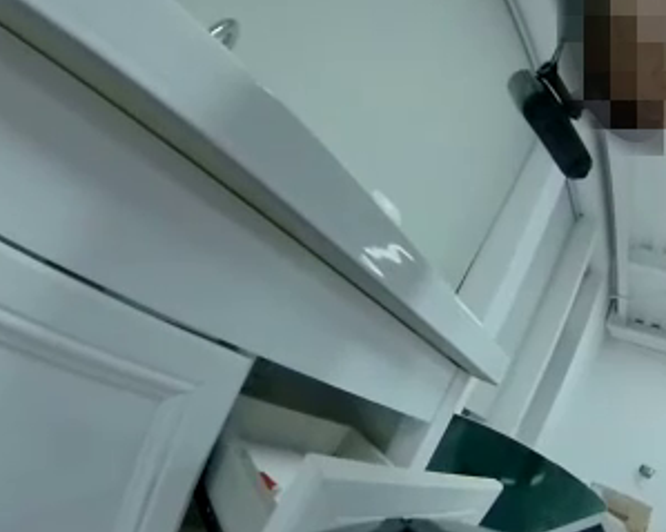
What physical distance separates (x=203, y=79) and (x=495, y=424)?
2.354m

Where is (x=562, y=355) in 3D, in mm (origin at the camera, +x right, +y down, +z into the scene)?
(2058, 723, 2511)

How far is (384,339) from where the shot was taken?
1.104 ft

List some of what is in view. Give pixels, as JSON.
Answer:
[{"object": "drawer", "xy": [366, 495]}]

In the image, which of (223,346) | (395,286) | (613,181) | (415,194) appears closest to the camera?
(223,346)

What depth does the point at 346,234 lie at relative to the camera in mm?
241

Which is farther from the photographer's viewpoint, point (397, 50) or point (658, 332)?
point (658, 332)

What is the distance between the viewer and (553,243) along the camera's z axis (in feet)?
6.997

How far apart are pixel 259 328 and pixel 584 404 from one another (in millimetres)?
4346

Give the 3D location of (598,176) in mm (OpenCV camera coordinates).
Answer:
(1805, -748, 1988)

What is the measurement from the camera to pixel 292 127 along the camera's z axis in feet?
0.679

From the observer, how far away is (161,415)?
0.702ft

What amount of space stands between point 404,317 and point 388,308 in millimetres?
19

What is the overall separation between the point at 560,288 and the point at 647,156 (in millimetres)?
1162

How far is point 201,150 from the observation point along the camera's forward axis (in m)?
0.196

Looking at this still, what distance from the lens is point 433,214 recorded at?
1344 millimetres

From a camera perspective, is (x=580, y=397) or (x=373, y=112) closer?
(x=373, y=112)

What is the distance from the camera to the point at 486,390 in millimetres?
1875
